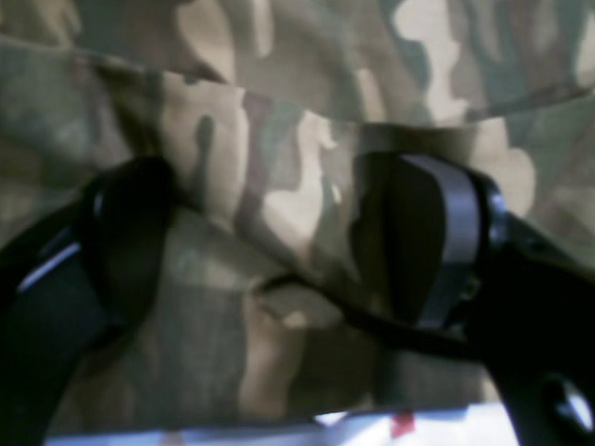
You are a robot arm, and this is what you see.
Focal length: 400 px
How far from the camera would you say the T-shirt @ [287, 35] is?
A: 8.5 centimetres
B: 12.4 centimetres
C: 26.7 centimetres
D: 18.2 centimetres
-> B: 12.4 centimetres
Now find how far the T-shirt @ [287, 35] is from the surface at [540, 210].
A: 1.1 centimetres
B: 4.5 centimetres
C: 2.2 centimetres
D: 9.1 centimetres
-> D: 9.1 centimetres
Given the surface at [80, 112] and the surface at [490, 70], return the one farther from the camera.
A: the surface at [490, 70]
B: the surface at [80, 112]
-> A: the surface at [490, 70]
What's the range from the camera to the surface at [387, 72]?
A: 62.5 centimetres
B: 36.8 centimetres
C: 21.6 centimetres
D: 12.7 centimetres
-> D: 12.7 centimetres
